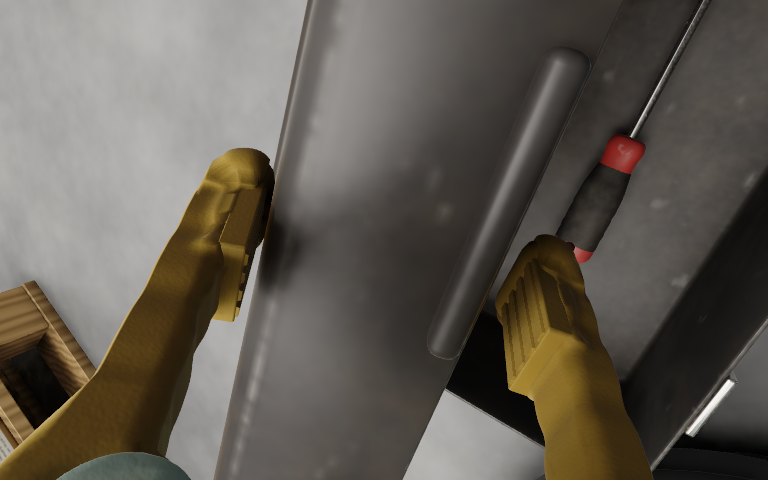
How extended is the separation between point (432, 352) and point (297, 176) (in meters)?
0.050

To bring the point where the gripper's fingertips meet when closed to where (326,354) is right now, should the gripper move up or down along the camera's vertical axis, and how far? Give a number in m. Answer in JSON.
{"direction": "down", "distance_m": 0.029}

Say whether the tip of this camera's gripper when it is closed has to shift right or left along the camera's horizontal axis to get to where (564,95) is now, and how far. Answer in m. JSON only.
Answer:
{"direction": "right", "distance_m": 0.029}

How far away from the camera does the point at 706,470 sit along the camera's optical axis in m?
0.344

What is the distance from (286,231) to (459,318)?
0.143 ft

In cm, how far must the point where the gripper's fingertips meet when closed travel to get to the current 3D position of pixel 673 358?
30.0

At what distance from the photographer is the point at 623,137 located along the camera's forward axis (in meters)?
0.341

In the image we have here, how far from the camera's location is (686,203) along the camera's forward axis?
35.3 centimetres

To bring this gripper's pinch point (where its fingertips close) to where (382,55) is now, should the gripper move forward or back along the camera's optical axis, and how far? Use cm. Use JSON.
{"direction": "back", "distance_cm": 4.7}

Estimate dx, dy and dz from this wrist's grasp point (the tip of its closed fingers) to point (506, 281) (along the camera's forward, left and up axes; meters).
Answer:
(0.002, -0.033, -0.012)

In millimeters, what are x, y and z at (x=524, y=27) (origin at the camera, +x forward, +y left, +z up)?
(84, -25, 38)

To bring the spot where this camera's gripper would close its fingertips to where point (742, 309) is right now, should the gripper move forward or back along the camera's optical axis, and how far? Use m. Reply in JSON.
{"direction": "forward", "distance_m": 0.140}

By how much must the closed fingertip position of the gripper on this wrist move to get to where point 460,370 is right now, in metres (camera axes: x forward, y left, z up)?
(0.236, -0.058, -0.104)

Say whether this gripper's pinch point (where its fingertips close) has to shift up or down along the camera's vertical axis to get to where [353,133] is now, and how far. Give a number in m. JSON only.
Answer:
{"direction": "up", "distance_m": 0.021}

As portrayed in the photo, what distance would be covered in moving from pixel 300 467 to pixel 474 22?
12.3 cm

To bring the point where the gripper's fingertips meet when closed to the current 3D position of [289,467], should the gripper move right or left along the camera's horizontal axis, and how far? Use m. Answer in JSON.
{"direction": "left", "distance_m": 0.030}

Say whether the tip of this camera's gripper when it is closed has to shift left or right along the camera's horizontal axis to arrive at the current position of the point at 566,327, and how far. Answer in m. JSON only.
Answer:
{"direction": "right", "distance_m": 0.038}

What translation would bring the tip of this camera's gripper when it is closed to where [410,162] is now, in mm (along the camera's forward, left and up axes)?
(-40, -3, 16)

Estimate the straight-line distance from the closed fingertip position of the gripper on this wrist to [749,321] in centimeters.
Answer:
24.2

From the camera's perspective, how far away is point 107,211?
0.675 meters
